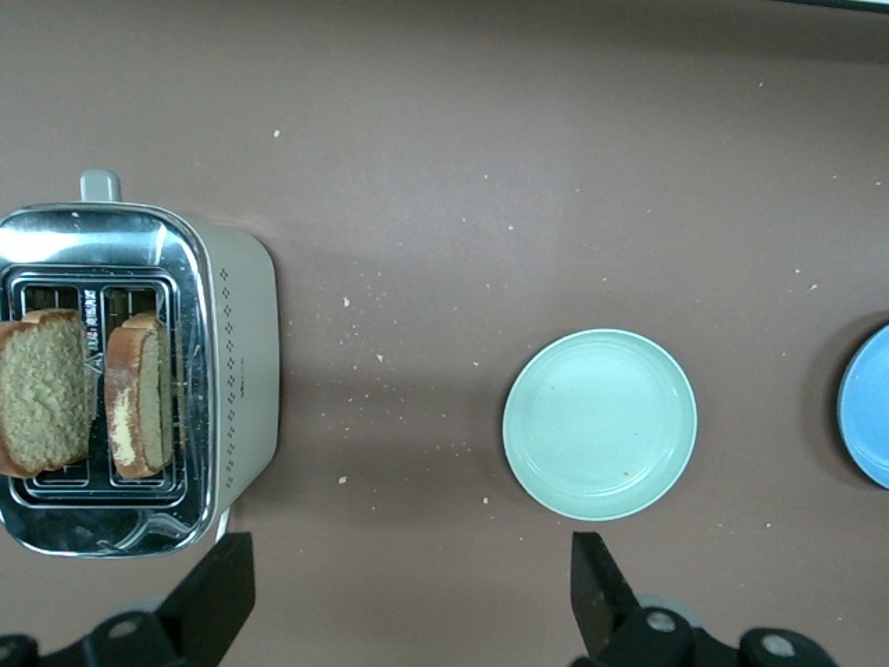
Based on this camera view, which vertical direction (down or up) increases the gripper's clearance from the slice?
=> down
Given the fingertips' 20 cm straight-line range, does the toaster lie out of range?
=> yes
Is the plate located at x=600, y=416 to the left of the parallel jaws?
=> no
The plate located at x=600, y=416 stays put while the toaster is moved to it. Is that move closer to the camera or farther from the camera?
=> farther
